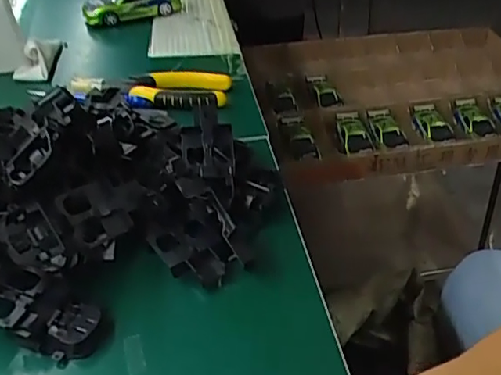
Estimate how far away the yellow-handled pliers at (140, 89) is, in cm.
58.0
